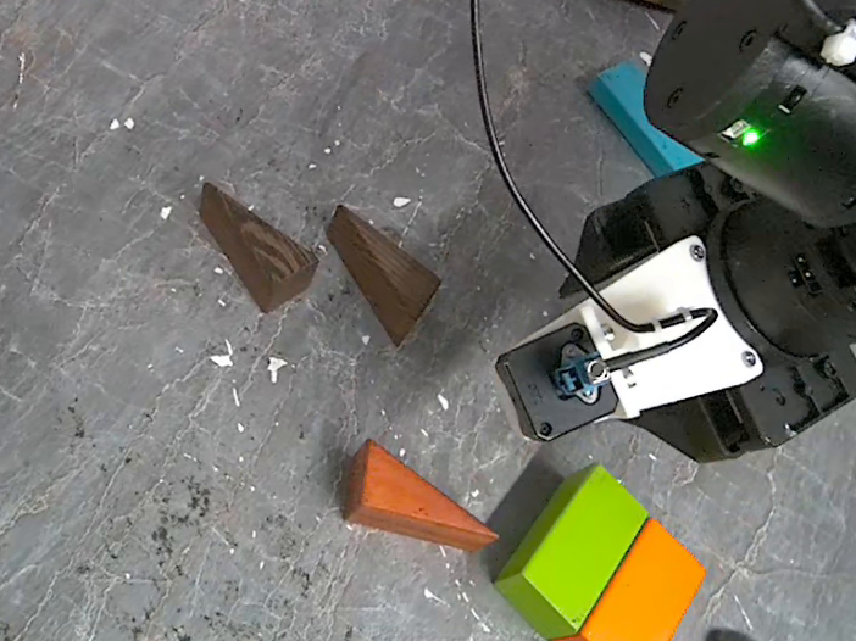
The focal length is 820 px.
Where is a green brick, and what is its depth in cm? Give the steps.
Location: (568, 556)
Endpoints: (528, 622), (617, 481)
Span in pixels = √((617 - 528)² + (622 - 481)²) = 167 px
True span ≈ 6.6 cm
Distance from the camera = focal length × true span / span in pixels = 820 × 6.6 / 167 = 32.4 cm
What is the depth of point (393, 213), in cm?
42.5
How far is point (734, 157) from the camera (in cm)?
22.3
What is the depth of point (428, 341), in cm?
39.5
